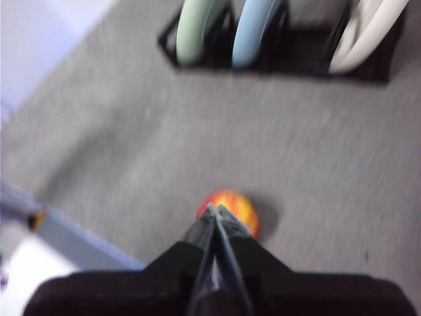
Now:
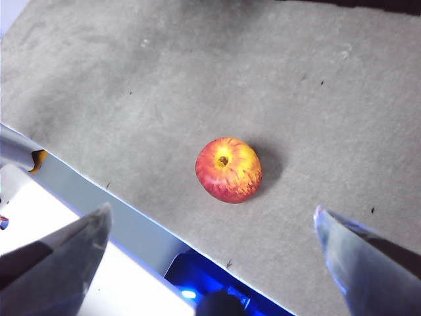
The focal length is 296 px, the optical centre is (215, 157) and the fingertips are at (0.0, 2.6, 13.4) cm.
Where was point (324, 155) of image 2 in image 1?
[316, 205]
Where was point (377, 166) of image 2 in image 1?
[365, 212]
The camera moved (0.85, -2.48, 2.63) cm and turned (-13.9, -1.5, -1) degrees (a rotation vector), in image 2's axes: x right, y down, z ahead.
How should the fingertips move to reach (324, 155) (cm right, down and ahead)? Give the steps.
Match in image 1: (316, 205)
Lens distortion: small
Without the rotation = (316, 205) rotated by (13.9, 1.5, 1) degrees = (323, 135)
Disparity in y = 135 − 155 = -20 px
Pixels from centre = 135 − 157 = -22 px
Depth = (focal length × move down − pixels from centre × move ahead) ÷ disparity = (296 × (-2.48) − (-22) × 2.63) ÷ (-20) = (-734.08 − (-57.86)) ÷ (-20) = -676.22 ÷ (-20) = 33.8 cm
Right of the camera = (x − centre x) × depth ÷ focal length = (324 − 215) × 33.8 ÷ 296 = 12.4 cm
Down from the camera = (y − centre y) × depth ÷ focal length = (155 − 157) × 33.8 ÷ 296 = -0.2 cm
From the fingertips = (right, down, depth) − fingertips = (12.4, -0.2, 33.8) − (0.0, 2.6, 13.4) = (12.4, -2.8, 20.4) cm
Would the fingertips close on that exact spot? no
